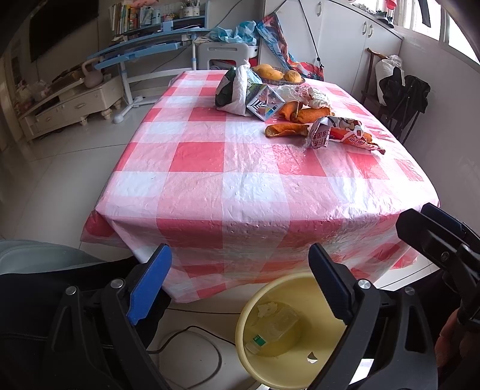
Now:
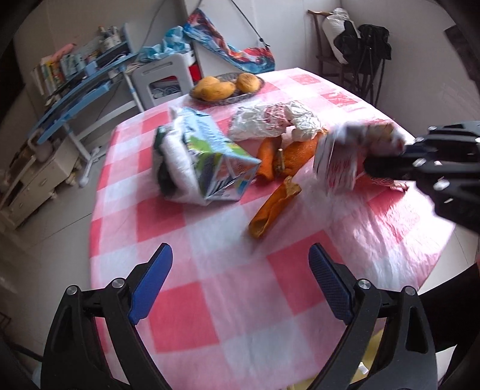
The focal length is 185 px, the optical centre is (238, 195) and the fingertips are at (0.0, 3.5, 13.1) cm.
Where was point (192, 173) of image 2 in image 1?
[245, 90]
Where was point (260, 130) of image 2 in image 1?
[290, 94]
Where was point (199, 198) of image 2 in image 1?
[243, 105]
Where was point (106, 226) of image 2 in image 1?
[164, 111]
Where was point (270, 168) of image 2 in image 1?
[289, 114]
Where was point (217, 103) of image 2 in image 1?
[267, 81]
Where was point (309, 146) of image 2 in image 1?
[318, 113]
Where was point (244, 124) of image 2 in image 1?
[281, 89]
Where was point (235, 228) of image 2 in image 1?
[256, 130]
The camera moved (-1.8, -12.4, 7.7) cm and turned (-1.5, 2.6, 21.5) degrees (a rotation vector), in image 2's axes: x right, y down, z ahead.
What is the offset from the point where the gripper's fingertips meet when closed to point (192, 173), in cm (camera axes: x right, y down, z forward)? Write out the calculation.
In image 1: (245, 90)
Lens distortion: too large to triangulate
Depth ≈ 14.4 cm
Right of the camera = (x - centre x) × depth / focal length = (192 - 238) × 14.4 / 185 = -3.6 cm
Down from the camera = (y - centre y) × depth / focal length = (173 - 195) × 14.4 / 185 = -1.7 cm
From the fingertips = (right, down, depth) - fingertips = (-3.6, -1.7, 14.4) - (0.0, 3.5, 13.1) = (-3.6, -5.2, 1.3) cm
Between the fingers? no
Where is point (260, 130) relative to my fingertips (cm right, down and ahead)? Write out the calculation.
In image 1: (290, 94)
Lens distortion: too large to triangulate
Depth ≈ 18.8 cm
Right of the camera ≈ 2.3 cm
Down from the camera ≈ -6.9 cm
From the fingertips = (right, down, depth) - fingertips = (2.3, -6.9, 18.8) - (0.0, 3.5, 13.1) = (2.3, -10.4, 5.7) cm
Between the fingers? no
